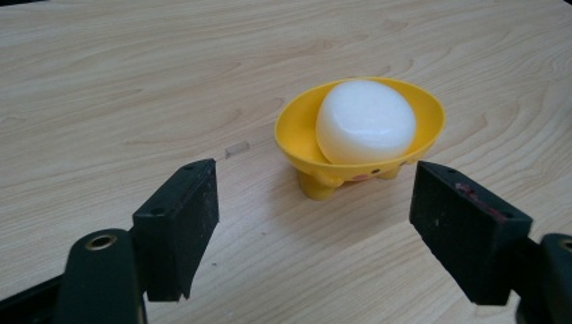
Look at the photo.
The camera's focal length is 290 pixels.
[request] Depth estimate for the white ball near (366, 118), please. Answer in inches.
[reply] about 7.4 in
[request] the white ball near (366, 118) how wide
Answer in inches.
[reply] about 2.5 in
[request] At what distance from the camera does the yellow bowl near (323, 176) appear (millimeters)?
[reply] about 186 mm
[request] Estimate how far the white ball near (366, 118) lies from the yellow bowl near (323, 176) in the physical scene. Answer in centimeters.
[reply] about 4.7 cm
